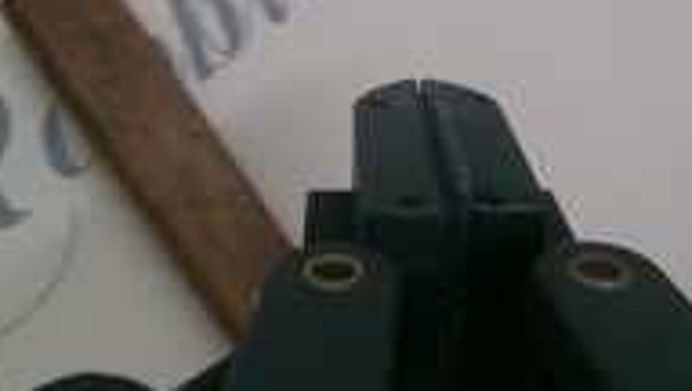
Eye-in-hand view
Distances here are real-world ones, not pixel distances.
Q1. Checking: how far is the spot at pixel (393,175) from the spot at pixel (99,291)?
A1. 5.0 cm

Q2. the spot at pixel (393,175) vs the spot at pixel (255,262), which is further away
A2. the spot at pixel (255,262)

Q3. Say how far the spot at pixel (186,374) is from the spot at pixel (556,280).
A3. 5.8 cm

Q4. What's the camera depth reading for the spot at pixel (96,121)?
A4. 11.3 cm

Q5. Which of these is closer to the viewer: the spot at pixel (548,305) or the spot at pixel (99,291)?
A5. the spot at pixel (548,305)

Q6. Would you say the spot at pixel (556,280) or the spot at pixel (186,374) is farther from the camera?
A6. the spot at pixel (186,374)

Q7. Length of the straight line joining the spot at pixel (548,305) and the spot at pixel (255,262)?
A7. 5.0 cm

